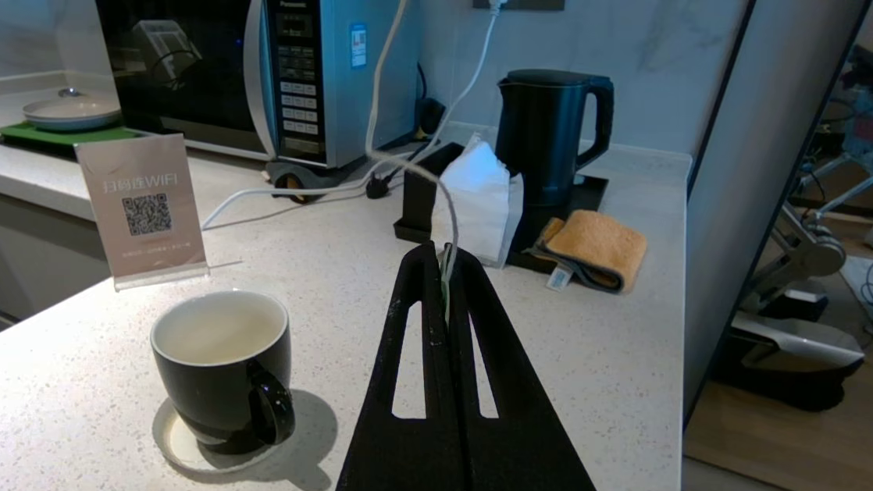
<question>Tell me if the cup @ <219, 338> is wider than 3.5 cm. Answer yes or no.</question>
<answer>yes</answer>
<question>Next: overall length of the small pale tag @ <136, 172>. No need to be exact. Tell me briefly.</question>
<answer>Somewhere around 16 cm.</answer>
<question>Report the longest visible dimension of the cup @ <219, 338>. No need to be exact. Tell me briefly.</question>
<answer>It measures roughly 12 cm.</answer>
